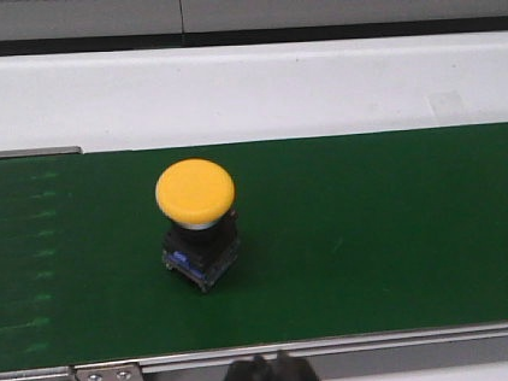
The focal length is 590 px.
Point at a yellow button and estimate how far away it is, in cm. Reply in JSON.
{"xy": [196, 189], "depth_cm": 28.9}
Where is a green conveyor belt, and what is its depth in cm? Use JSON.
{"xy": [407, 229], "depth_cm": 36.7}
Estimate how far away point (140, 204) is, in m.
0.37
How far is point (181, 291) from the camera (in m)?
0.34
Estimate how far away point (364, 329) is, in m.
0.33
